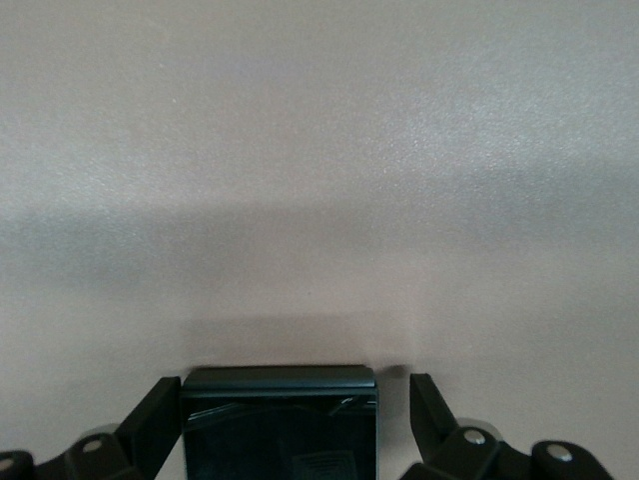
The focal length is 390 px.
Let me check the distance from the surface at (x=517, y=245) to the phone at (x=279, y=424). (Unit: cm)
11.0 centimetres.
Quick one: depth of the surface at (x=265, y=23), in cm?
13.6 centimetres.
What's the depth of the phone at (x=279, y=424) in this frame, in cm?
13.8 centimetres.
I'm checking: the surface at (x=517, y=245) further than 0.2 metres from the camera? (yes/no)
No.
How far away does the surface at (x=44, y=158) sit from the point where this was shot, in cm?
14.2 centimetres.
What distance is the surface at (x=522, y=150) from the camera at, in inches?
5.6 inches.
